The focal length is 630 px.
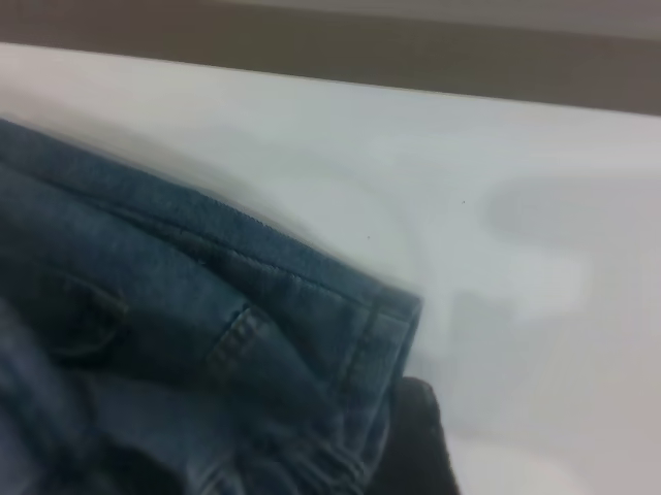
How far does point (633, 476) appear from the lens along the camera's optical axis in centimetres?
29.1

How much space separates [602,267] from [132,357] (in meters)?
0.24

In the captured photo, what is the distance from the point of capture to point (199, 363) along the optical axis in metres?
0.32

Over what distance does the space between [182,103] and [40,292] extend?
12.7 centimetres

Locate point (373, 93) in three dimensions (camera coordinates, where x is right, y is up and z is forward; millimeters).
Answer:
(25, 83, 328)

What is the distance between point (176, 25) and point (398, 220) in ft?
0.55

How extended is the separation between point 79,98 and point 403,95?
181 mm

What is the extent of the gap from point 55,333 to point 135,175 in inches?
3.68

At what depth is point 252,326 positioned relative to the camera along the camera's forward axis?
31.9cm

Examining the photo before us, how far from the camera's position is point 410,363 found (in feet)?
1.03

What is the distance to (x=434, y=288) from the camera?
0.31 m

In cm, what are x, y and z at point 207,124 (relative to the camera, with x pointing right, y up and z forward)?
(-6.4, 7.0, 34.1)

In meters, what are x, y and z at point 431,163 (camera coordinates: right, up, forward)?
(0.054, 0.045, 0.318)

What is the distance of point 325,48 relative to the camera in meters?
0.34

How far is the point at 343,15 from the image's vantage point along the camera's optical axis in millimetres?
335

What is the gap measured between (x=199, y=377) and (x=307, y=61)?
0.18m

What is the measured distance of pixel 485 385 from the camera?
1.001 ft

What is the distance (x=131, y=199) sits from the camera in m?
0.34
